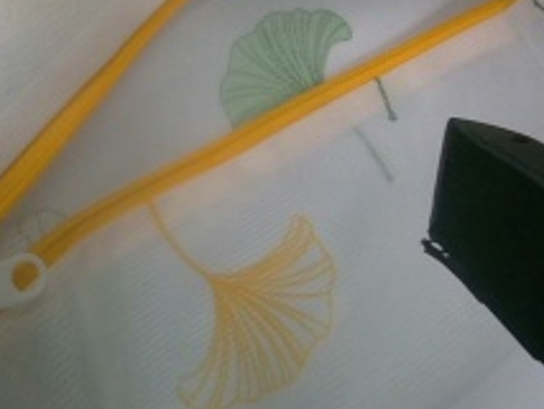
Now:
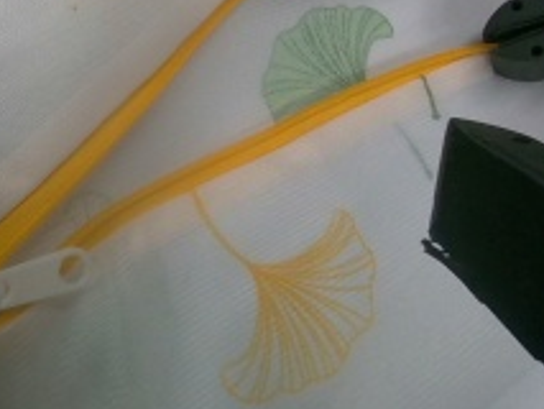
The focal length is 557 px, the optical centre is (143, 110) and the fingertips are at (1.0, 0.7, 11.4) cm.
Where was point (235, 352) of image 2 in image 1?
[191, 364]
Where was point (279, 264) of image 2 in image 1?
[237, 273]
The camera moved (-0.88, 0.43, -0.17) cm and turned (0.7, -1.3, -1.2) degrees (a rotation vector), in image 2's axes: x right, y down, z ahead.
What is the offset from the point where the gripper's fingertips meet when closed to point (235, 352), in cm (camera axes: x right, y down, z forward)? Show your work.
Match in image 1: (191, 364)
Lens distortion: small
With the camera's turn undone = (191, 364) rotated by (-0.7, 1.3, 1.2) degrees = (199, 374)
Shift in x = 199 − 235 = -36 px
Pixels from centre = 199 − 143 = 56 px
Depth = (focal length × move right − pixels from centre × move ahead) ÷ shift = (557 × (-0.88) − 56 × (-0.17)) ÷ (-36) = (-490.16 − (-9.52)) ÷ (-36) = -480.64 ÷ (-36) = 13.4 cm
Right of the camera = (x − centre x) × depth ÷ focal length = (235 − 143) × 13.4 ÷ 557 = 2.2 cm
Down from the camera = (y − centre y) × depth ÷ focal length = (352 − 110) × 13.4 ÷ 557 = 5.8 cm
From the fingertips = (right, down, depth) − fingertips = (2.2, 5.8, 13.4) − (1.0, 0.7, 11.4) = (1.2, 5.1, 2.0) cm
Would closing now pinch that exact spot? no
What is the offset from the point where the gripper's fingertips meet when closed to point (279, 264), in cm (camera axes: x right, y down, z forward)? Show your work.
Match in image 1: (237, 273)
Lens distortion: small
With the camera's turn undone = (237, 273) rotated by (-0.7, 1.3, 1.2) degrees = (247, 283)
Shift in x = 247 − 279 = -32 px
Pixels from centre = 247 − 143 = 104 px
Depth = (focal length × move right − pixels from centre × move ahead) ÷ shift = (557 × (-0.88) − 104 × (-0.17)) ÷ (-32) = (-490.16 − (-17.68)) ÷ (-32) = -472.48 ÷ (-32) = 14.8 cm
Right of the camera = (x − centre x) × depth ÷ focal length = (279 − 143) × 14.8 ÷ 557 = 3.6 cm
Down from the camera = (y − centre y) × depth ÷ focal length = (264 − 110) × 14.8 ÷ 557 = 4.1 cm
From the fingertips = (right, down, depth) − fingertips = (3.6, 4.1, 14.8) − (1.0, 0.7, 11.4) = (2.6, 3.4, 3.4) cm
Would closing now pinch that exact spot? no
